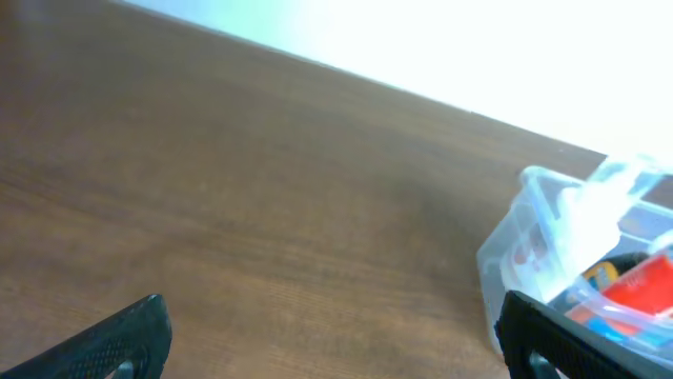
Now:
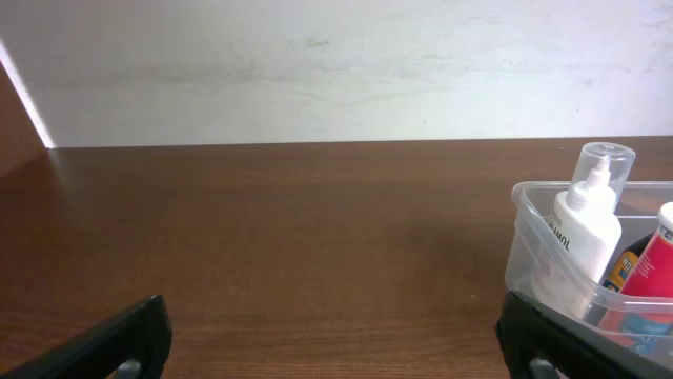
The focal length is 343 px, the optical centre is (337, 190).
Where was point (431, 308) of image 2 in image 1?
[401, 263]
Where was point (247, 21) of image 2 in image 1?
out of view
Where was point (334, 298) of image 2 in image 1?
[308, 225]
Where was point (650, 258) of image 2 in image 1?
[645, 274]
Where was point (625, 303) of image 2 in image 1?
[603, 307]
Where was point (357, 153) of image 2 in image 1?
[364, 89]
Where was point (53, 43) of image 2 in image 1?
out of view
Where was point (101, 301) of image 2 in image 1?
[53, 157]
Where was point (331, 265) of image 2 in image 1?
[312, 193]
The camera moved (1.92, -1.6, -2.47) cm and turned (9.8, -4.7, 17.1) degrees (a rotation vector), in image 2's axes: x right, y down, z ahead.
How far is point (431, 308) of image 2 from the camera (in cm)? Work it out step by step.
Same point in image 1: (401, 263)
Lens distortion: small
Corrected for the turn = (401, 263) rotated by (-9.8, 4.7, -17.1) degrees = (463, 300)
Shift in x = 463 − 431 = 32 px
Pixels from centre = 463 − 337 = 126 px
Depth = (focal length × move right − pixels from centre × move ahead) ÷ shift = (343 × 1.92 − 126 × (-2.47)) ÷ 32 = (658.56 − (-311.22)) ÷ 32 = 969.78 ÷ 32 = 30.3 cm
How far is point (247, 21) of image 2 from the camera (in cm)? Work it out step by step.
Same point in image 1: out of view, so can't triangulate
Depth ≈ 53.2 cm
